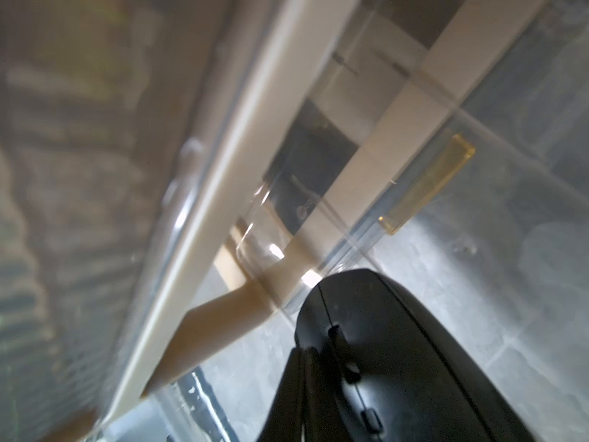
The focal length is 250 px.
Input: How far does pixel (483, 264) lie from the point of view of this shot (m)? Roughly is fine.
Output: It's 0.15 m away.
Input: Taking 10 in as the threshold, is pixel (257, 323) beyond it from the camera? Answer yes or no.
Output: no
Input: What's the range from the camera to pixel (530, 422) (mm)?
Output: 142 mm from the camera.
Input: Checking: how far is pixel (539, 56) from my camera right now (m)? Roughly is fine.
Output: Roughly 0.12 m from the viewpoint.
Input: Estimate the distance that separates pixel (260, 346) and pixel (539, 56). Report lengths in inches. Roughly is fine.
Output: About 12 in apart.
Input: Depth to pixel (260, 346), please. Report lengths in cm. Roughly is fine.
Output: Looks like 28 cm.
